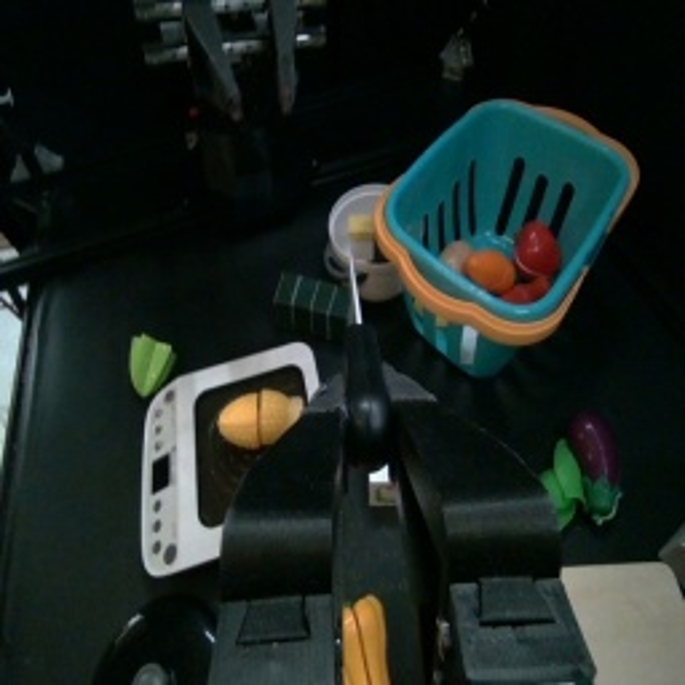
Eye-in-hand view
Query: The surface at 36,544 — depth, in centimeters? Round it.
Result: Approximately 39 centimeters
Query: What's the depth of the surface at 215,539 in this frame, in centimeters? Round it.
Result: Approximately 36 centimeters
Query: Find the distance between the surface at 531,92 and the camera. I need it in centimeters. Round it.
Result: Approximately 66 centimeters
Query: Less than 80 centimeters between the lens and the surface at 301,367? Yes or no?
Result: Yes
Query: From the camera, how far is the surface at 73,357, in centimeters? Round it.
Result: Approximately 51 centimeters
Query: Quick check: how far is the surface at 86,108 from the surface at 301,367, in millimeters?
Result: Approximately 500 millimeters
